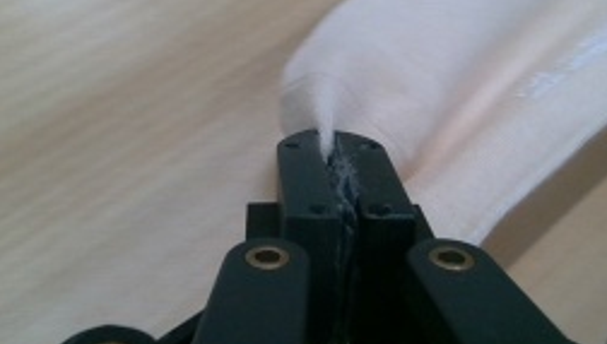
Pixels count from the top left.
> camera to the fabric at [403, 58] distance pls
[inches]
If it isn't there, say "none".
5.7 inches
